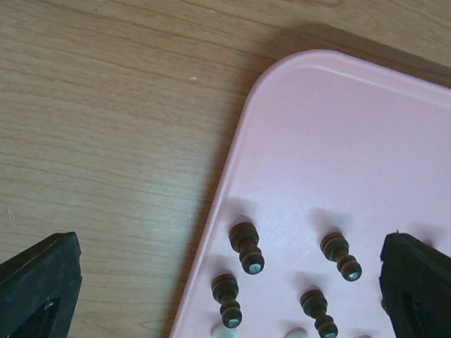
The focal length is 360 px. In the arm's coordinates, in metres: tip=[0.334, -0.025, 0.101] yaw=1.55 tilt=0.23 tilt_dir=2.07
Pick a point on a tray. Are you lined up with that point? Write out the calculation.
Tray: pixel (379, 143)
Where the gripper would land: (195, 140)
Gap right in the image ≈ 0.099 m
Gap up in the image ≈ -0.008 m
Image right, in the arm's axes = (cos(yaw), sin(yaw)) = (cos(1.55), sin(1.55)) = (0.021, 1.000)
Image up, in the arm's axes = (-sin(yaw), cos(yaw)) = (-1.000, 0.021)
Move = gap right × image right + gap up × image up = 0.099 × (0.021, 1.000) + (-0.008) × (-1.000, 0.021) = (0.010, 0.099) m
Target = tip + move = (0.334, -0.025) + (0.010, 0.099) = (0.344, 0.074) m
Distance to move = √(0.010² + 0.099²) = 0.100 m
Lined up (within 0.02 m)? 0.100 ≥ 0.02, so no
